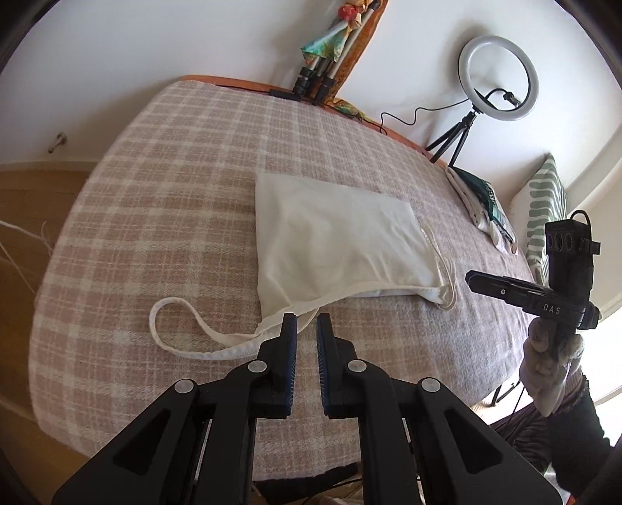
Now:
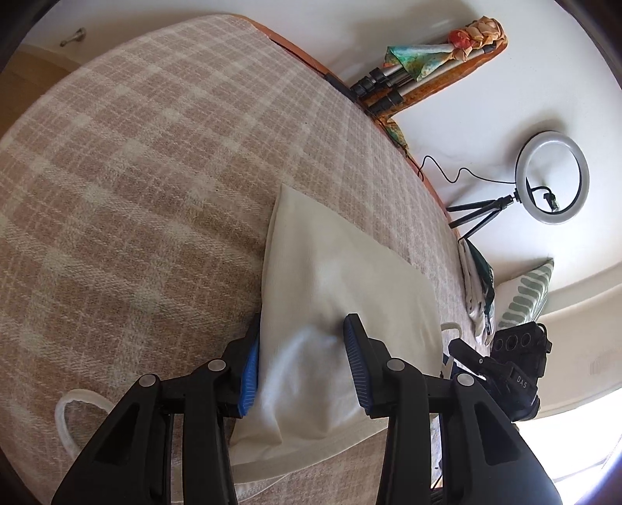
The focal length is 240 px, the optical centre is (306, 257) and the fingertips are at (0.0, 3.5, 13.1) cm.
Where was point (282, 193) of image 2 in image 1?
[257, 178]
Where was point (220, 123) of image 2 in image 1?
[208, 156]
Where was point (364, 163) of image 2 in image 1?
[318, 141]
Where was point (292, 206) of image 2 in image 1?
[263, 182]
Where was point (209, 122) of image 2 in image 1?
[202, 158]
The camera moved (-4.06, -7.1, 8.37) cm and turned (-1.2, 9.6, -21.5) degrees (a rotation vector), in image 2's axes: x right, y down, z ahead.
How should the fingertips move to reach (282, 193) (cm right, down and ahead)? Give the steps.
Same point in image 1: (257, 178)
Lens distortion: too large to triangulate
Depth by eye ≈ 14.8 cm
Right of the camera ≈ -1.5 cm
Down from the camera ≈ -4.1 cm
Offset = (right, down, depth) - fingertips = (-1.5, -4.1, 14.8) - (0.0, 3.5, 13.1) = (-1.5, -7.6, 1.7) cm
Between the fingers? no
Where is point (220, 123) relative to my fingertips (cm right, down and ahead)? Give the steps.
Same point in image 1: (208, 156)
Lens distortion: too large to triangulate
Depth by eye ≈ 14.6 cm
Right of the camera ≈ -6.3 cm
Down from the camera ≈ -9.8 cm
Offset = (right, down, depth) - fingertips = (-6.3, -9.8, 14.6) - (0.0, 3.5, 13.1) = (-6.3, -13.3, 1.5) cm
Between the fingers? no
